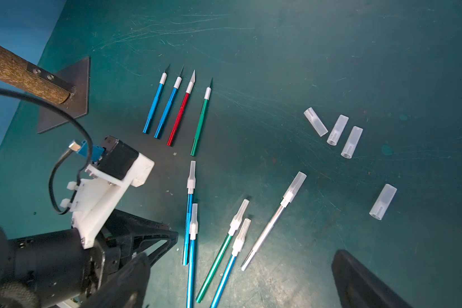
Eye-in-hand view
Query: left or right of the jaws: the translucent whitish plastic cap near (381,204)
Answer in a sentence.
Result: To reach the translucent whitish plastic cap near (381,204), the hand has to go right.
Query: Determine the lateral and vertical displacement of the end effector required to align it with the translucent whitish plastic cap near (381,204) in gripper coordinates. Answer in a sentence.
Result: To center the translucent whitish plastic cap near (381,204) on the tool axis, the gripper moves 6.8 in to the right and 2.4 in down.
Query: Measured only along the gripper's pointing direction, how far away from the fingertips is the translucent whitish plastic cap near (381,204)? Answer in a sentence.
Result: Ignoring sideways offset, the translucent whitish plastic cap near (381,204) is ahead of the fingertips along the approach axis by 4.7 in.
